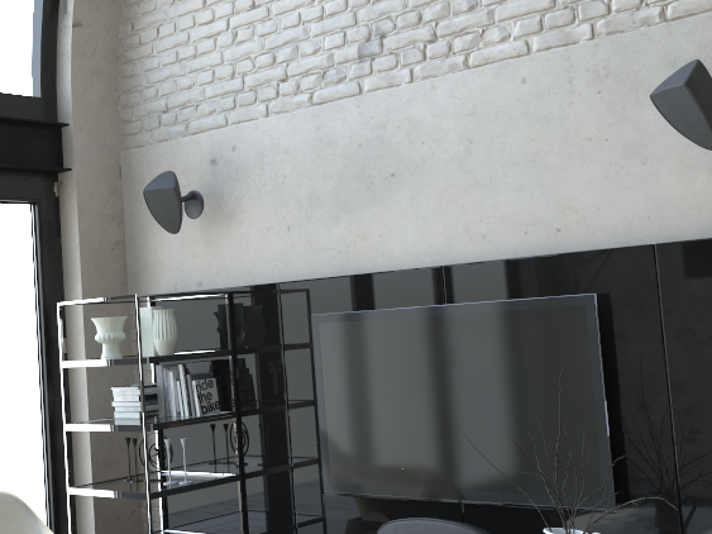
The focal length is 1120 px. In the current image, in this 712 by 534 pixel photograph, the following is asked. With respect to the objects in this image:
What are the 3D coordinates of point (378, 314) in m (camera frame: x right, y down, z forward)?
(0.09, 0.19, 4.66)

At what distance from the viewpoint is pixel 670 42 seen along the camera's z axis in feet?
13.3

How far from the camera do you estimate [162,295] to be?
491 cm

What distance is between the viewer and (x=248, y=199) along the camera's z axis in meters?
5.31

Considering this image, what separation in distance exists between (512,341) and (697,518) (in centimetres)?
87

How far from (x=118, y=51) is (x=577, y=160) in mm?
2751

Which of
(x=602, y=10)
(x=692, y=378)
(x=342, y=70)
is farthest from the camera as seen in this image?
(x=342, y=70)

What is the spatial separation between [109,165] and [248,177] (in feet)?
3.09

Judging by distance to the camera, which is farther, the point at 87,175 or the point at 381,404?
the point at 87,175

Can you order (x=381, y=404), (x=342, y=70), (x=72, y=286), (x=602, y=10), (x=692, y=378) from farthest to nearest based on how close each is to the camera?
(x=72, y=286) → (x=342, y=70) → (x=381, y=404) → (x=602, y=10) → (x=692, y=378)

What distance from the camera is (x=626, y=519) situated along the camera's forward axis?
13.4 feet

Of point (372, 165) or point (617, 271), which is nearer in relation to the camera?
point (617, 271)

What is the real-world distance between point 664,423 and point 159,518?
2.77 metres

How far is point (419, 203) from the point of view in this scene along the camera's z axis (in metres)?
4.72

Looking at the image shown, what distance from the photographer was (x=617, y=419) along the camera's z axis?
161 inches

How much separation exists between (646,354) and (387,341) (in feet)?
3.50

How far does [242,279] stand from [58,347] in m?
1.07

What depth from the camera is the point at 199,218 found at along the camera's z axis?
5.51 m

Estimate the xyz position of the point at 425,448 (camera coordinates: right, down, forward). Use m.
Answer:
(0.27, 0.72, 4.52)

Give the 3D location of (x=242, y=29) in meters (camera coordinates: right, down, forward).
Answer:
(-0.55, -1.14, 5.33)

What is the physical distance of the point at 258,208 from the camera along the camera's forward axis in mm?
5266

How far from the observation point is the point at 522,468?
14.0ft

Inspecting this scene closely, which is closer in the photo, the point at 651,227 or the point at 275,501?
the point at 651,227
